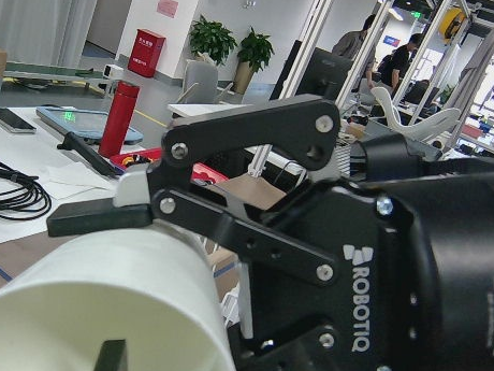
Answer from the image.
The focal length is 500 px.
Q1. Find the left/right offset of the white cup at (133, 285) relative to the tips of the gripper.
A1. Left: 2.4 cm.

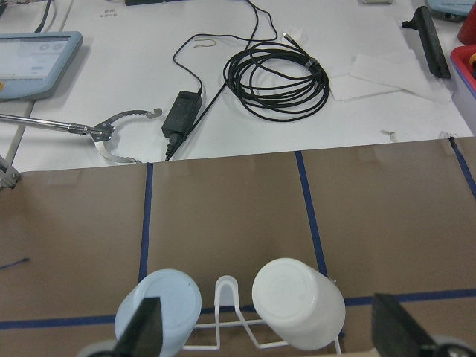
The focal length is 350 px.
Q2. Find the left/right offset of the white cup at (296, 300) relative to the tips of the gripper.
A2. Right: 3.4 cm.

